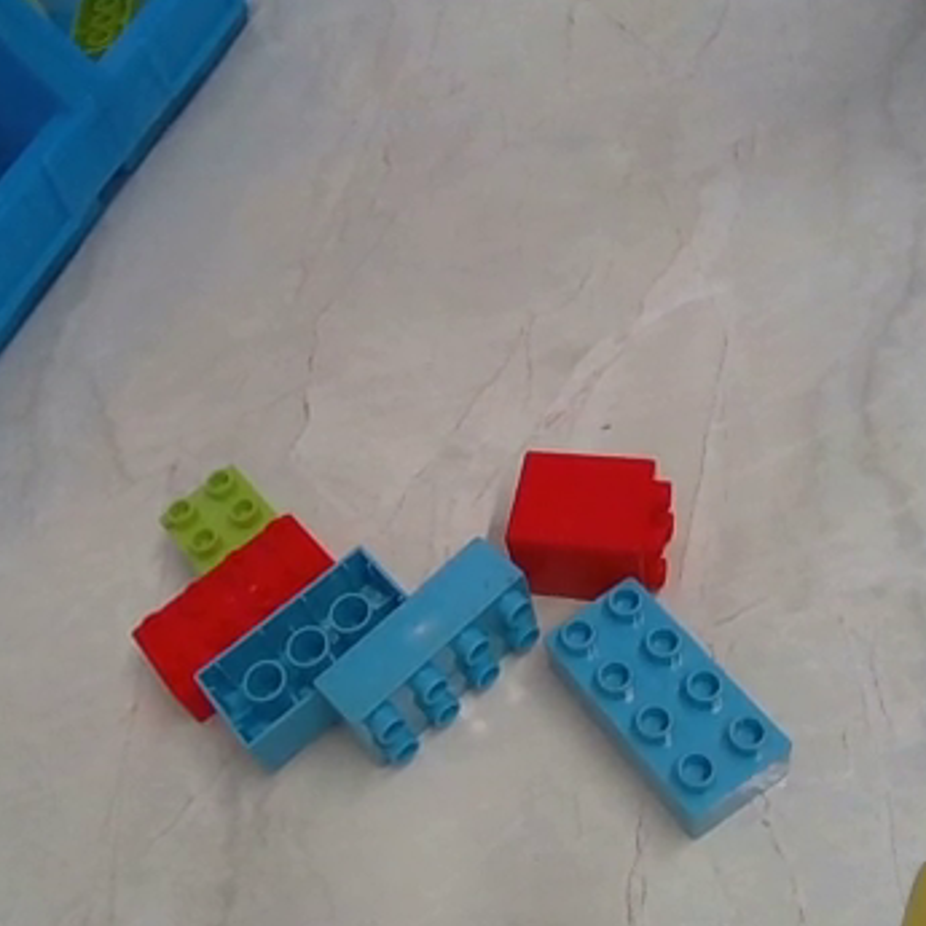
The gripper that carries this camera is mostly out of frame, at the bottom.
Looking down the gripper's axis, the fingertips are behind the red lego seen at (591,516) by 0.20m.
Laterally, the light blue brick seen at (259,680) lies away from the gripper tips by 0.03m to the left.
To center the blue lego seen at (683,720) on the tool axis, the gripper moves 0.08m to the right and 0.09m down.
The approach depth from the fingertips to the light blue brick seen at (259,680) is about 0.19m.
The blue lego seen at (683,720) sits 0.20m from the gripper's fingertips.
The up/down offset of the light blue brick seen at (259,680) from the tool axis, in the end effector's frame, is 0.11m down.
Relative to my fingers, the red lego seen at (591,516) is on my right.
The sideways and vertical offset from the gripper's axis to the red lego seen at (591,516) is 0.06m to the right and 0.06m down.
